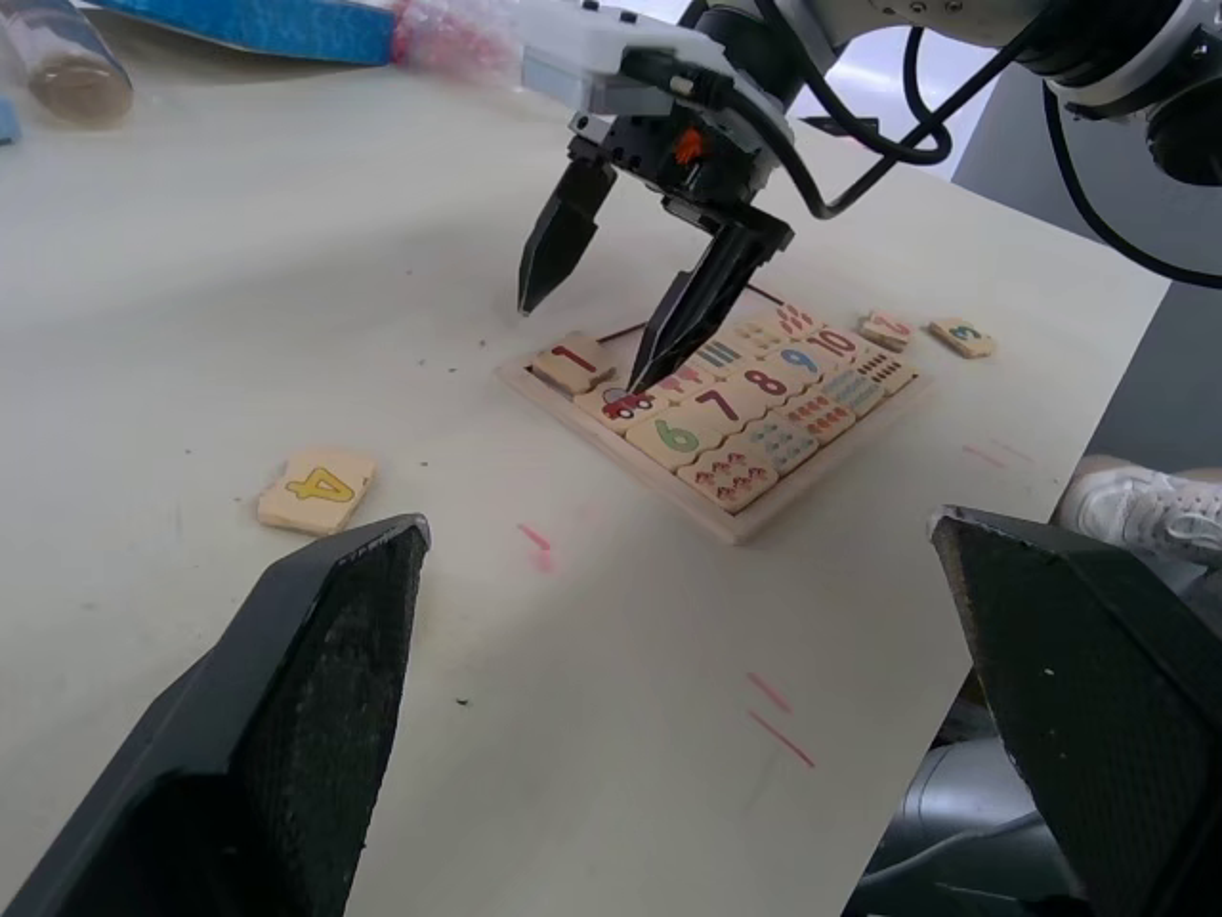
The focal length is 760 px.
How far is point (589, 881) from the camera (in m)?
0.169
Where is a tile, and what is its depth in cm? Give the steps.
Pixel: (319, 488)
Opposite edges: (276, 482), (360, 499)
Size in the image = √((360 - 276)² + (499 - 482)²) = 86 px
Real size ≈ 2.7 cm
Depth = focal length · real size / size in the image = 760 · 2.7 / 86 = 23.9 cm
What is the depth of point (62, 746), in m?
0.166
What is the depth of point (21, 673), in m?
0.176
